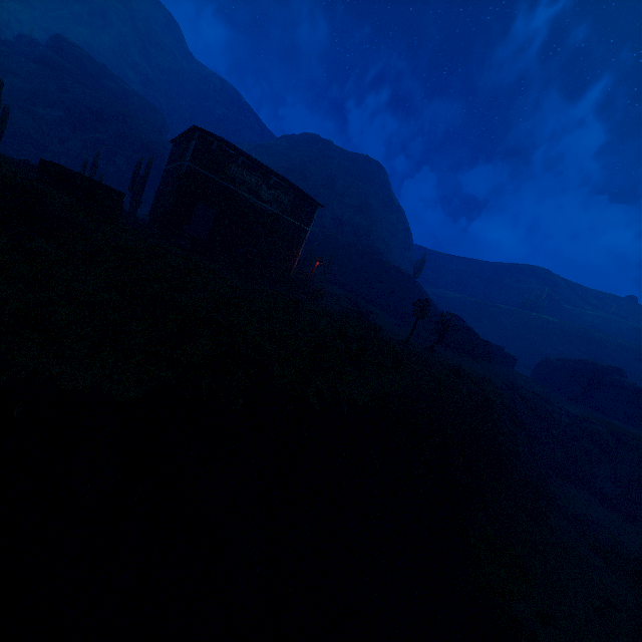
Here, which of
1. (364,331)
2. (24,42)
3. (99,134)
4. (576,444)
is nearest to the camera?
(364,331)

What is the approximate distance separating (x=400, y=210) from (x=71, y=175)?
6251cm

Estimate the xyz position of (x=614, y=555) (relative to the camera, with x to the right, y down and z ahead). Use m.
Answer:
(14.26, 11.38, 15.60)

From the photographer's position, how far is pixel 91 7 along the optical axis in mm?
71062

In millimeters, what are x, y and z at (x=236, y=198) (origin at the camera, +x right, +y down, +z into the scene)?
(-5867, -8506, 22219)

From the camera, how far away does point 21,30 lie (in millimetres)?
57094

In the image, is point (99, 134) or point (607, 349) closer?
point (99, 134)

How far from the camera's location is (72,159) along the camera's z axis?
3738cm

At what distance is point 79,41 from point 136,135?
42417 mm

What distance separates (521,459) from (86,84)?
65713 mm

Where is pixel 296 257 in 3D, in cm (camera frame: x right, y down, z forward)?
(-201, -520, 2622)

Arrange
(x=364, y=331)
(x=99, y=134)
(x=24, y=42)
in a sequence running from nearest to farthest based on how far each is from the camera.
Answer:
(x=364, y=331) → (x=99, y=134) → (x=24, y=42)

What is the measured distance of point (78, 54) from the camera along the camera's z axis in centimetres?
4578

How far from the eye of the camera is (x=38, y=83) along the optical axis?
3922 cm

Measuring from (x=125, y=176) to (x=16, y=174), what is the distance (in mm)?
33977

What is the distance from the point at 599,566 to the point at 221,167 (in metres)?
29.0

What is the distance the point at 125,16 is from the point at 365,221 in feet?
269

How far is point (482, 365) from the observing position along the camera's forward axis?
3053cm

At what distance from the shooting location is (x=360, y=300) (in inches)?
1395

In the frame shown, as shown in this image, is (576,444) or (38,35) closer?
(576,444)

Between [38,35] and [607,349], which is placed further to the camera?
[38,35]

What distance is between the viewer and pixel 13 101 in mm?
37000

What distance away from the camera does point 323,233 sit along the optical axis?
1784 inches
